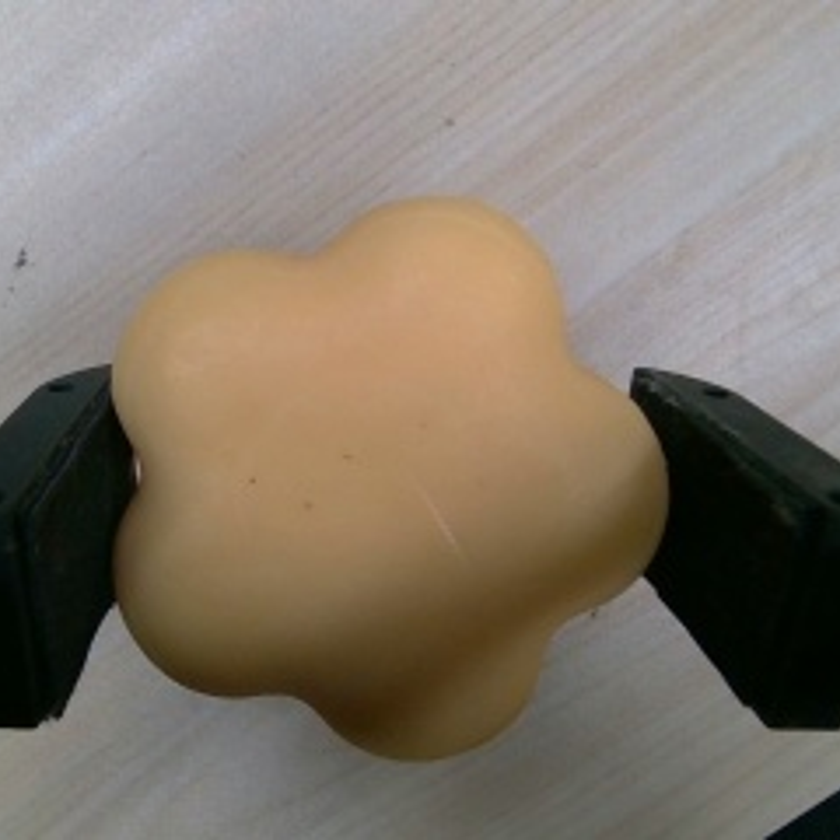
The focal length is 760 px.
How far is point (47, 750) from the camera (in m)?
0.147
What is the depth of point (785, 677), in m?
0.075
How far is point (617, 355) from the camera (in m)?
0.138
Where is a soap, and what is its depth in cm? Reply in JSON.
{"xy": [397, 505], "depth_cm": 7.9}
